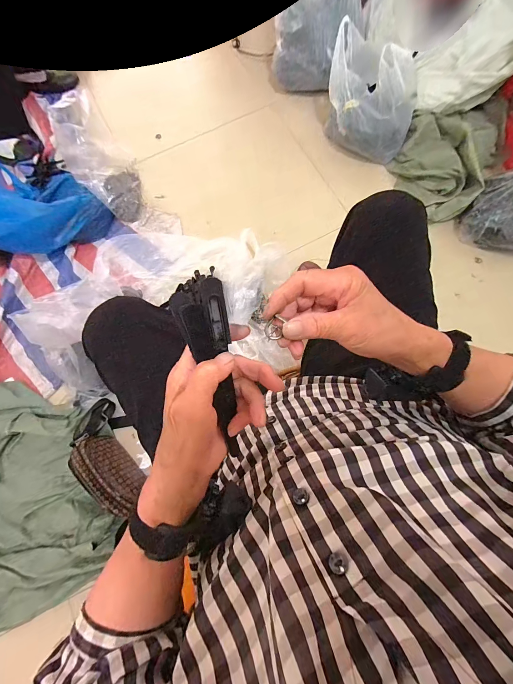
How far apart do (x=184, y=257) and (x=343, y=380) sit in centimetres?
72.1

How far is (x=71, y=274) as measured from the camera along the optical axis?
0.930 meters

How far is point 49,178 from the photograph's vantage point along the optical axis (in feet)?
3.394

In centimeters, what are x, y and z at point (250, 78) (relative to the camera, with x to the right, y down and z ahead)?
(-2.6, -113.2, 119.0)

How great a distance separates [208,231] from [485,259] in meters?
0.900

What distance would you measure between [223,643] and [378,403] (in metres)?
0.279

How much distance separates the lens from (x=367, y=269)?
468 mm

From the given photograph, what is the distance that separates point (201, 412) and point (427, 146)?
1.217 m

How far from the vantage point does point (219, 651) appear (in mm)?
177

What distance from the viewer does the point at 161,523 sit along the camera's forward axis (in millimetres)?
212

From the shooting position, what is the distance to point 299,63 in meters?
1.032

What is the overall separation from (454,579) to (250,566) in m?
0.126

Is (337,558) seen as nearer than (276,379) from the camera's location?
Yes

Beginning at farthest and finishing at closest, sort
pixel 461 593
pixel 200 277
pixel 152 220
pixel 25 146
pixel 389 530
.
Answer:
pixel 25 146 > pixel 152 220 > pixel 200 277 > pixel 389 530 > pixel 461 593

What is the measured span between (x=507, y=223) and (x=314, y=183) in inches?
24.17

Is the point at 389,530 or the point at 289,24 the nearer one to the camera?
the point at 389,530

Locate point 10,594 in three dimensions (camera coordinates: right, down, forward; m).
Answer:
(-0.614, 0.631, 0.692)

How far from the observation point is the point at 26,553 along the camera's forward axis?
0.739 metres

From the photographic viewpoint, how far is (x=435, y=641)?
0.425 ft

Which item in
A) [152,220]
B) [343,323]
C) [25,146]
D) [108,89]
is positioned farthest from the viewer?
[108,89]

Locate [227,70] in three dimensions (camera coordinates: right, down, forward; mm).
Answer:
(-125, -1179, 1202)

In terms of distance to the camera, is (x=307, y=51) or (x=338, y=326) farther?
(x=307, y=51)

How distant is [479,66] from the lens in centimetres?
89.0
